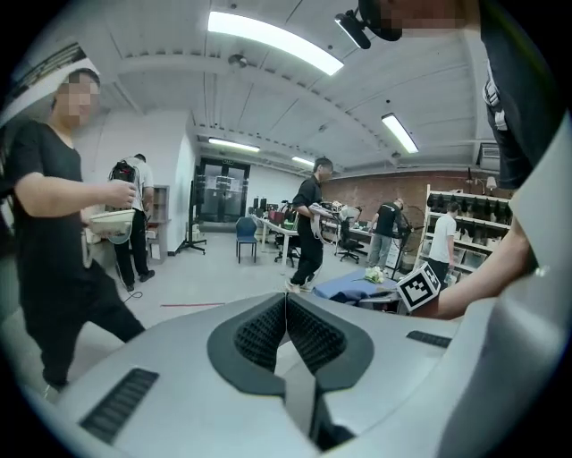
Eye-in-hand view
Is point <354, 284> farther from the camera than point <359, 150>? True or false?
False.
Distance of point <244, 195> from the lens? Use meters. Round it. Leave out the unit.
5.2
What depth would a depth sensor at the camera report for point <333, 270>? Use meters. Round it. Leave out the unit.
2.6
Does the camera see point <186, 230> from a shorter distance than point <264, 192>? True or false?
True.
